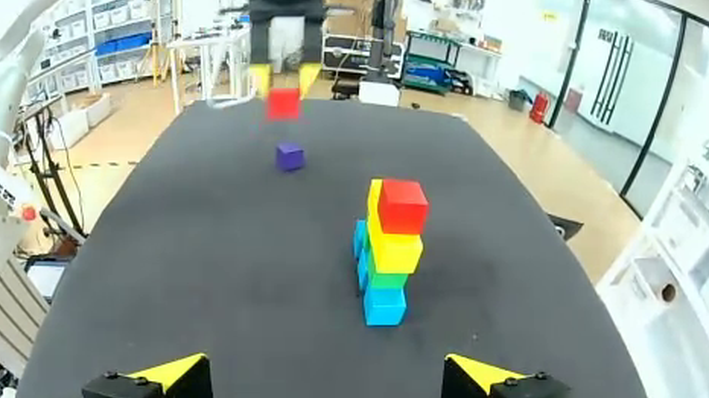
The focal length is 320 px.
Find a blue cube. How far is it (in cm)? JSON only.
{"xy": [384, 304], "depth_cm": 26.9}
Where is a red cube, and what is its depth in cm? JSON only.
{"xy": [405, 205], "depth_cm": 22.5}
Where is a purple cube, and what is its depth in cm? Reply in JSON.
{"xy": [289, 155], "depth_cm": 44.4}
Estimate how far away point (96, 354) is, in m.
0.218
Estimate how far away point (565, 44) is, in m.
3.022
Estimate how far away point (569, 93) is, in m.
3.471
